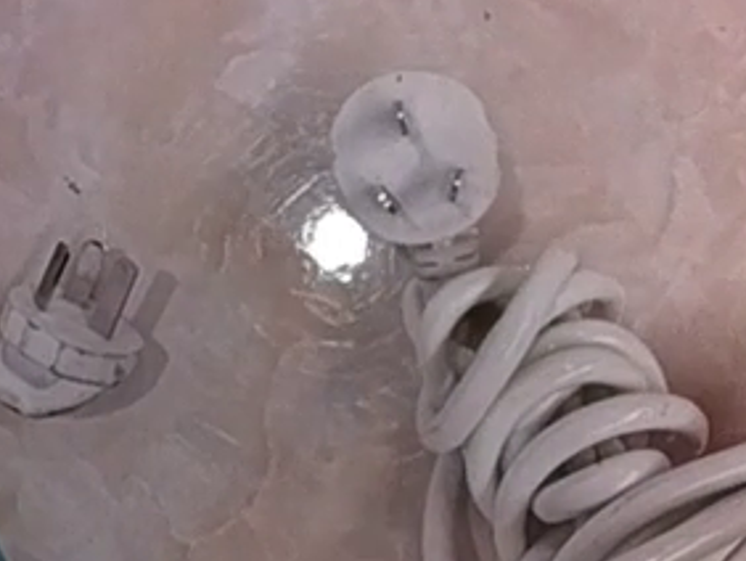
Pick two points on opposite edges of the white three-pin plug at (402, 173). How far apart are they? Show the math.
Real size ≈ 3.2 cm
Opposite edges: (334, 173), (498, 173)
Size in the image = 498 − 334 = 164 px
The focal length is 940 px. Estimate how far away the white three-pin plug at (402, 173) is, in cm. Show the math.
Distance = focal length × real size ÷ size in the image = 940 × 3.2 ÷ 164 = 18.3 cm
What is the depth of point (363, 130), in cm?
18.0
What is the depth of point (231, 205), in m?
0.228
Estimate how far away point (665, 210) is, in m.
0.216
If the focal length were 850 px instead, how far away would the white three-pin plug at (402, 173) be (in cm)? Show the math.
Distance = focal length × real size ÷ size in the image = 850 × 3.2 ÷ 164 = 16.6 cm
